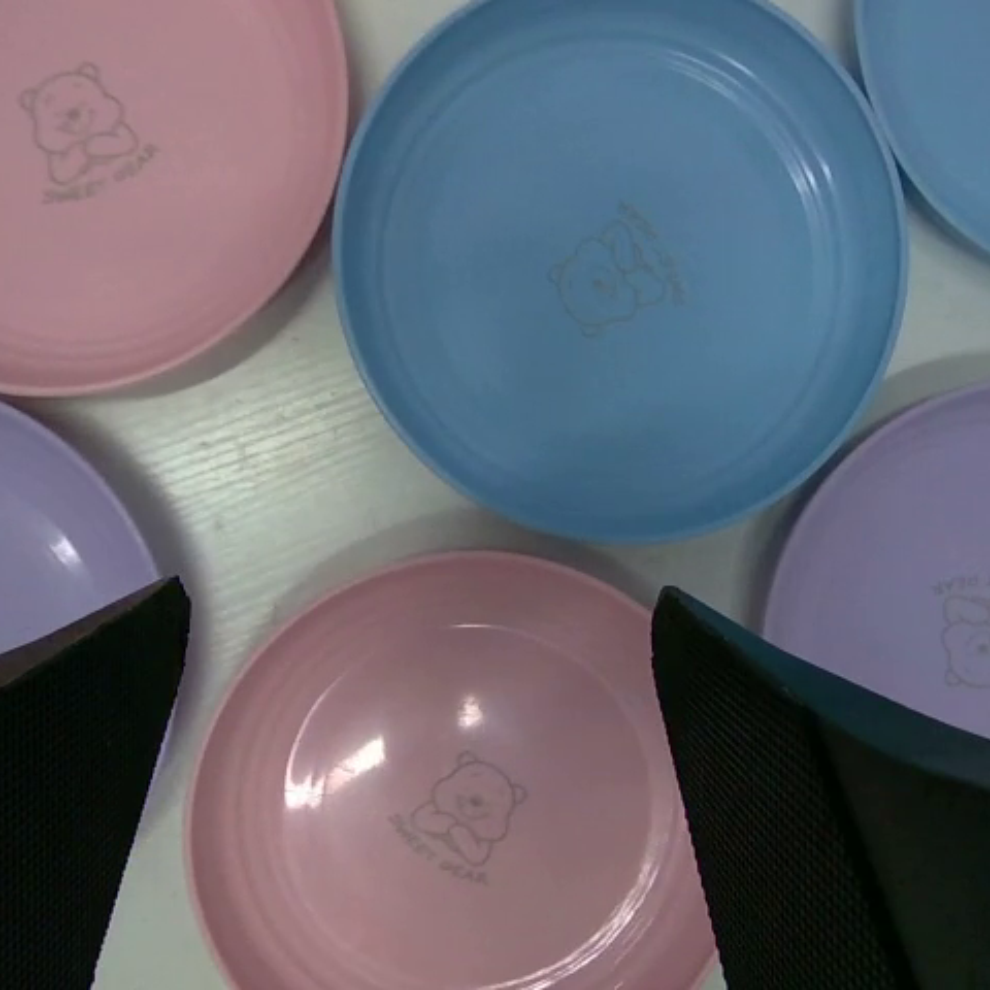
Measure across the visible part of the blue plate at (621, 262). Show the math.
Real size ≈ 19.9 cm
Edge pixels: (337, 271), (904, 271)
Size in the image = 904 − 337 = 567 px
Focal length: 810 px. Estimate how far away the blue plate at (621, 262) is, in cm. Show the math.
Depth = focal length × real size / size in the image = 810 × 19.9 / 567 = 28.4 cm
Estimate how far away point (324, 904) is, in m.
0.30
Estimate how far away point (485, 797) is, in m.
0.30
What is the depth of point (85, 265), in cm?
28.8
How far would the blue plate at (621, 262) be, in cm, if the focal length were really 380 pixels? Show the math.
Depth = focal length × real size / size in the image = 380 × 19.9 / 567 = 13.3 cm
